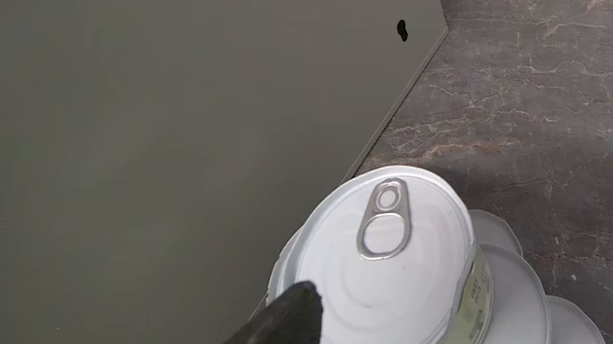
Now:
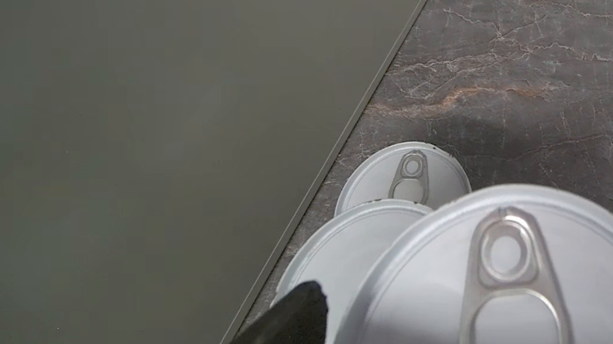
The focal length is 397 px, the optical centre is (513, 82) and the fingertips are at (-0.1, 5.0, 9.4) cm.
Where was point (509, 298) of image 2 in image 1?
[384, 217]
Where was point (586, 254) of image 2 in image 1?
[429, 200]
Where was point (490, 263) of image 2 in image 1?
[379, 202]
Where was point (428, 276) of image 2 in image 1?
[349, 209]
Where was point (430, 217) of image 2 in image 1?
[353, 182]
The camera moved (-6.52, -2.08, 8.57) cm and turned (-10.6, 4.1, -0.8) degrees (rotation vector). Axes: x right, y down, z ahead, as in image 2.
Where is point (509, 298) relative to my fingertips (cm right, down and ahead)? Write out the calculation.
Same point in image 1: (384, 217)
Lens distortion: small
With the camera's turn undone = (384, 217) rotated by (10.6, -4.1, 0.8) degrees = (357, 139)
Shift in y = 139 − 298 = -159 px
Pixels from centre = 139 − 82 = 57 px
Depth = (focal length × move down − pixels from centre × move ahead) / shift = (397 × (-2.08) − 57 × 8.57) / (-159) = (-825.76 − 488.49) / (-159) = -1314.25 / (-159) = 8.3 cm
Right of the camera ≈ -0.1 cm
Down from the camera ≈ 4.2 cm
From the fingertips = (right, down, depth) − fingertips = (-0.1, 4.2, 8.3) − (-0.1, 5.0, 9.4) = (0.0, -0.8, -1.1) cm
Between the fingers? maybe
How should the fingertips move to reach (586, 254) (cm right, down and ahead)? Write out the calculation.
Same point in image 1: (429, 200)
Lens distortion: small
With the camera's turn undone = (429, 200) rotated by (10.6, -4.1, 0.8) degrees = (401, 123)
Shift in x = 401 − 586 = -185 px
Pixels from centre = 401 − 513 = -112 px
Depth = (focal length × move right − pixels from centre × move ahead) / shift = (397 × (-6.52) − (-112) × 8.57) / (-185) = (-2588.44 − (-959.84)) / (-185) = -1628.6 / (-185) = 8.8 cm
Right of the camera ≈ 1.6 cm
Down from the camera ≈ 3.6 cm
From the fingertips = (right, down, depth) − fingertips = (1.6, 3.6, 8.8) − (-0.1, 5.0, 9.4) = (1.7, -1.4, -0.6) cm
Between the fingers? maybe
